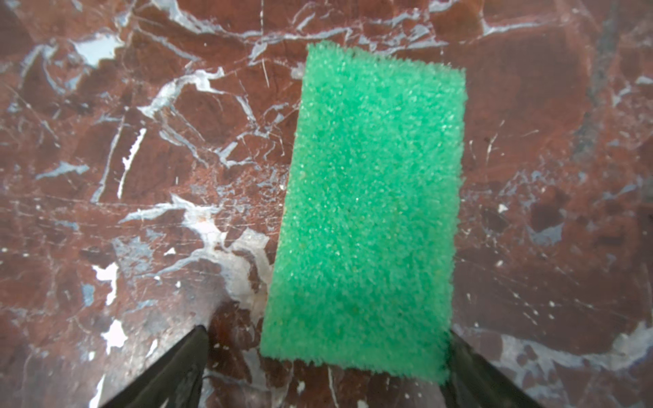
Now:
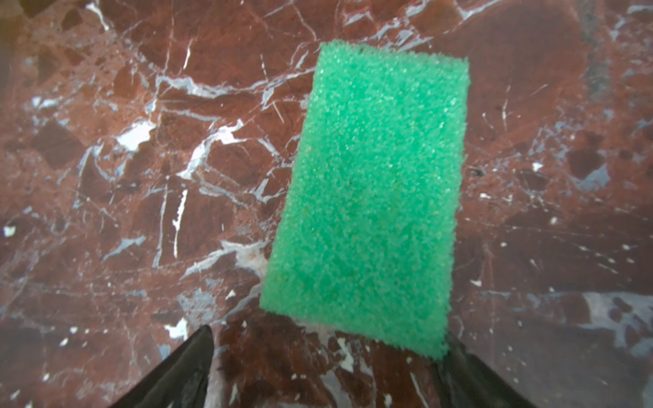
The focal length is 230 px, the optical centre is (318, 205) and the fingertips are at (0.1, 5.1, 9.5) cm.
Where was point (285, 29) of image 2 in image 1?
out of view
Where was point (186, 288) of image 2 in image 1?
[124, 233]
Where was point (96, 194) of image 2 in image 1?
[38, 102]
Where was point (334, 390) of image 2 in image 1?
[253, 367]
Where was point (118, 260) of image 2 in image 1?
[53, 184]
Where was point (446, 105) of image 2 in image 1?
[443, 123]
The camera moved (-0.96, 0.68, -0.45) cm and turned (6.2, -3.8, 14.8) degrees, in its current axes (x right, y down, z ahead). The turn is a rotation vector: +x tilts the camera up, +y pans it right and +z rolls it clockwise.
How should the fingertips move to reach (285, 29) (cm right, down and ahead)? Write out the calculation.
In image 1: out of view, so can't triangulate
Depth by eye ≈ 13.8 cm
Right of the camera ≈ -2.0 cm
Down from the camera ≈ -9.9 cm
Offset = (right, down, depth) - fingertips = (-2.0, -9.9, 13.8) - (0.1, 5.1, 9.5) = (-2.1, -15.0, 4.3) cm
If I closed now, would that point be between the fingertips? no
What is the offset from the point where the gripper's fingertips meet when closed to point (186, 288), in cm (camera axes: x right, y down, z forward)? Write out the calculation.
In image 1: (124, 233)
Lens distortion: small
Corrected for the turn = (124, 233) rotated by (-6.2, 3.8, -14.8) degrees = (160, 303)
Parallax in x = 160 - 186 = -26 px
Pixels from centre = 160 - 318 = -158 px
Depth = (focal length · move right - pixels from centre · move ahead) / parallax = (230 · (-0.96) - (-158) · (-0.45)) / (-26) = (-220.8 - 71.1) / (-26) = -291.9 / (-26) = 11.2 cm
Right of the camera ≈ -6.4 cm
Down from the camera ≈ 3.8 cm
Offset = (right, down, depth) - fingertips = (-6.4, 3.8, 11.2) - (0.1, 5.1, 9.5) = (-6.5, -1.3, 1.7) cm
If I closed now, would that point be between the fingertips? no
